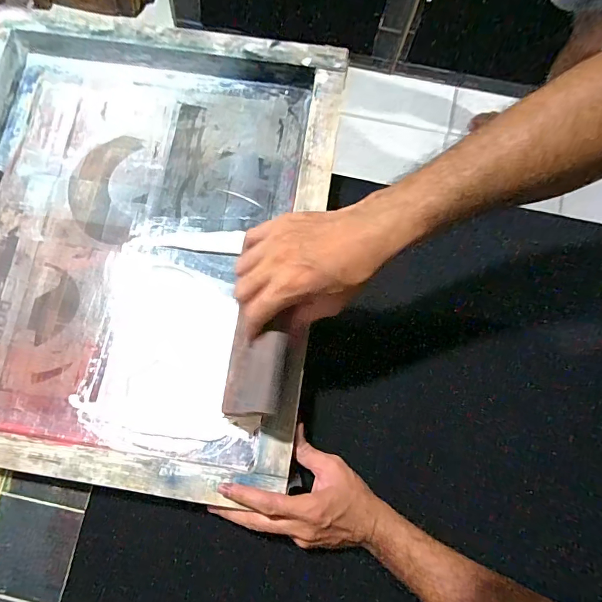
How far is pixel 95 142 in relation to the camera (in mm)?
539

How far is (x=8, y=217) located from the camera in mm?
485

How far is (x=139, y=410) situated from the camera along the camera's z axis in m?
0.422

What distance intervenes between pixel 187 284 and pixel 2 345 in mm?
228

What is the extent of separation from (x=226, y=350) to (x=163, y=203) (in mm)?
206

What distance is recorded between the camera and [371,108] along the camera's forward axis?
1.538 m

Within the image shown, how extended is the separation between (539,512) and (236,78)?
26.44 inches

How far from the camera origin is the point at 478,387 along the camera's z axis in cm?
57.8

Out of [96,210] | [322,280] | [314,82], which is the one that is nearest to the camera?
[322,280]

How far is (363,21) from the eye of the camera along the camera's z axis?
1.441 metres

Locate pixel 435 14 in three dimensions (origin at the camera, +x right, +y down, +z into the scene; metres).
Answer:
(0.391, -0.854, 1.425)

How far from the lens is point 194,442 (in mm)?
413

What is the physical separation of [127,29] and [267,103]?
201 millimetres

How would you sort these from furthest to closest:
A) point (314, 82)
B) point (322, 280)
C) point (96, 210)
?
point (314, 82)
point (96, 210)
point (322, 280)

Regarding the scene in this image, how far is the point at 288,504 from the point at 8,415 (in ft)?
1.067

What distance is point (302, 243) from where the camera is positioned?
0.335m

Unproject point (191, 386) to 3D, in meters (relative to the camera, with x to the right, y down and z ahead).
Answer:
(-0.129, 0.101, 0.444)

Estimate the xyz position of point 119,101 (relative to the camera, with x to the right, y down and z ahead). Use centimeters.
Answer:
(-25.0, -26.4, 56.1)

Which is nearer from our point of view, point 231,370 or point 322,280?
point 322,280

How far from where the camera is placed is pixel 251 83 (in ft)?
1.903

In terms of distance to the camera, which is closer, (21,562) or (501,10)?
(21,562)

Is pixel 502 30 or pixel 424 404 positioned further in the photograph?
pixel 502 30

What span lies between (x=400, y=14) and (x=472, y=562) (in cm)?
153.7
